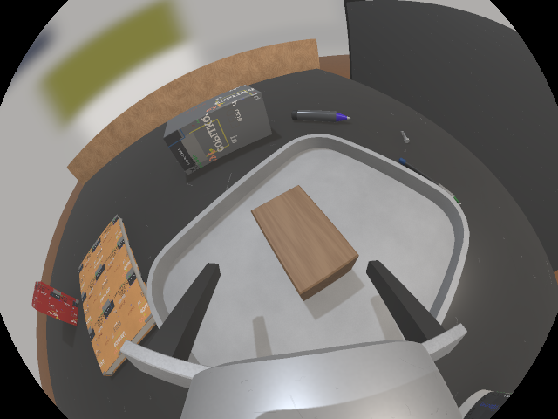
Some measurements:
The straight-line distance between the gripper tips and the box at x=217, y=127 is 0.218 meters.
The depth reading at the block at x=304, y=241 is 0.121 meters.
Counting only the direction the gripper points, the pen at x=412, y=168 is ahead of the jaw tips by 0.100 meters.
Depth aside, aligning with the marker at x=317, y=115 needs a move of 0.053 meters to the right and 0.127 meters up.
